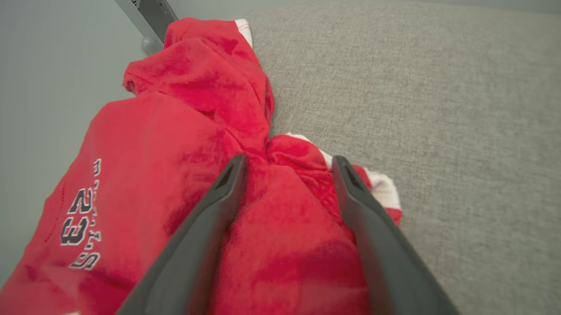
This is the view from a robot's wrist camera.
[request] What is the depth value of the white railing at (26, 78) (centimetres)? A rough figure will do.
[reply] No white railing visible
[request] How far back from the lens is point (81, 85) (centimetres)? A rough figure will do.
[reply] 38 cm
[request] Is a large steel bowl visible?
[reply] No
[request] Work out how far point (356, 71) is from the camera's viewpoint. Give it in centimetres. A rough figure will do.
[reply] 13 cm
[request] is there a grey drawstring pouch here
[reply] No
